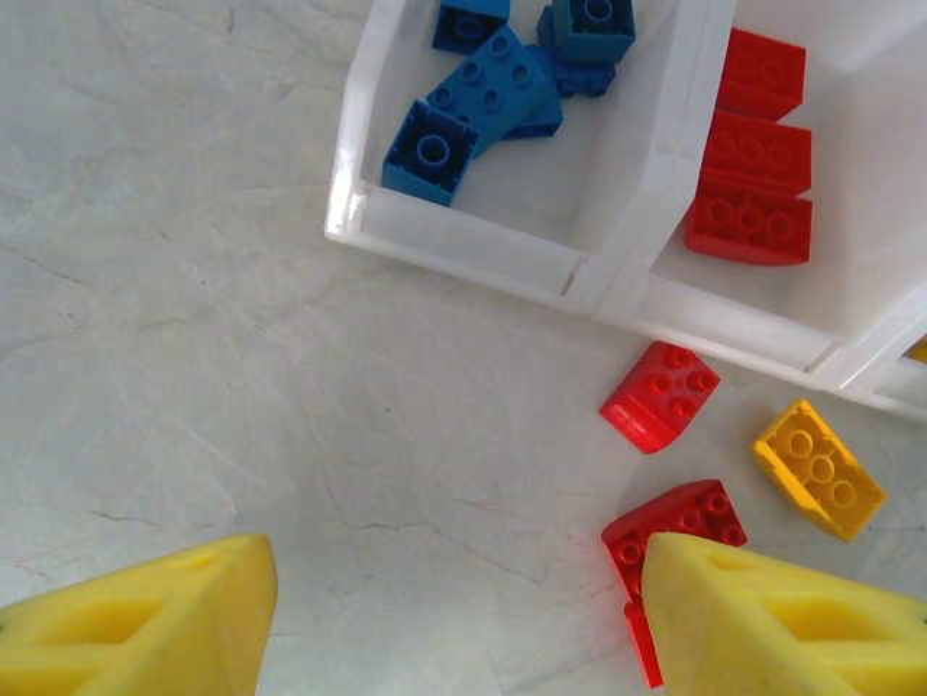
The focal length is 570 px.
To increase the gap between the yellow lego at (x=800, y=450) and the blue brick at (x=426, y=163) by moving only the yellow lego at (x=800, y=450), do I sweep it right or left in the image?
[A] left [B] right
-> B
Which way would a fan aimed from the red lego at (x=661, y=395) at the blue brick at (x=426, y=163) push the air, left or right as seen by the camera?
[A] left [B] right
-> A
